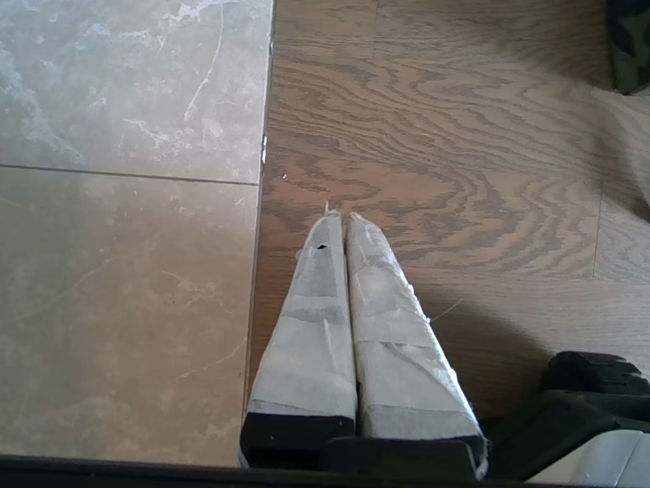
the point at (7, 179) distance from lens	0.55 metres
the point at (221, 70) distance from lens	0.56 metres
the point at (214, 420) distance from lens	0.56 metres
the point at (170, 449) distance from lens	0.56 metres
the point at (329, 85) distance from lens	0.56 metres
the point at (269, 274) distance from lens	0.57 metres
